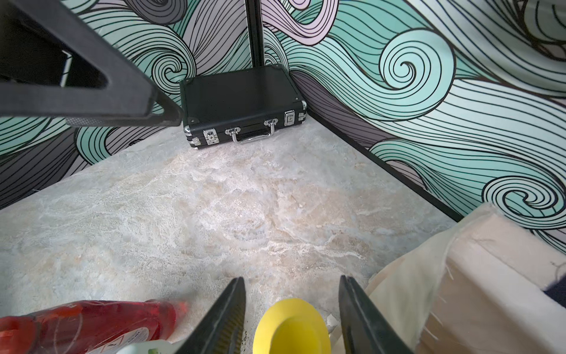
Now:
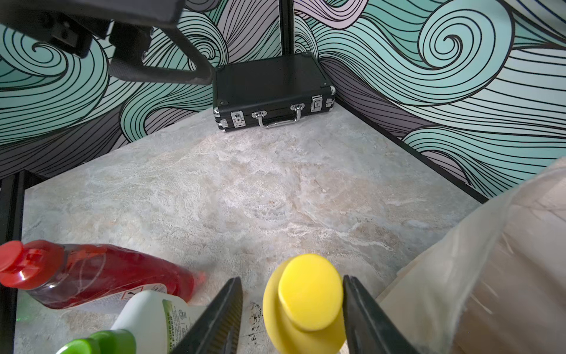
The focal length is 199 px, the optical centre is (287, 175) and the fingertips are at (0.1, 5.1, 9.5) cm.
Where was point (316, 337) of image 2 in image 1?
out of view
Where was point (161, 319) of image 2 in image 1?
out of view
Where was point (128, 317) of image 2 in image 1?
out of view
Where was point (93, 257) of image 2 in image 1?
[67, 320]
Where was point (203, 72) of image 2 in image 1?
[171, 115]
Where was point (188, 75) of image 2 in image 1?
[156, 119]
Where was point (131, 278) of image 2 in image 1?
[111, 332]
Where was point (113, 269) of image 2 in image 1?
[91, 327]
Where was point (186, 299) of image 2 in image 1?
[169, 333]
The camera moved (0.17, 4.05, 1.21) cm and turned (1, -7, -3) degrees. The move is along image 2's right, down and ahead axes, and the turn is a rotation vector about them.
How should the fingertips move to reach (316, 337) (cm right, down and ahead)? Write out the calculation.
Match in image 1: out of view, so can't triangulate
Depth ≈ 7.9 cm
Right of the camera ≈ 1.1 cm
Down from the camera ≈ 6.0 cm
Offset = (right, down, depth) - fingertips = (1.1, 6.0, 7.9) - (0.1, 5.1, 9.5) = (1.0, 0.9, -1.6) cm
Is that point where the fingertips would close? yes
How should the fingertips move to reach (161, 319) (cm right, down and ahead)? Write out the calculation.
Match in image 1: out of view, so can't triangulate
Depth ≈ 16.8 cm
Right of the camera ≈ -10.7 cm
Down from the camera ≈ 11.4 cm
Offset = (right, down, depth) - fingertips = (-10.7, 11.4, 16.8) - (0.1, 5.1, 9.5) = (-10.8, 6.3, 7.3) cm
Is that point where the fingertips would close? no
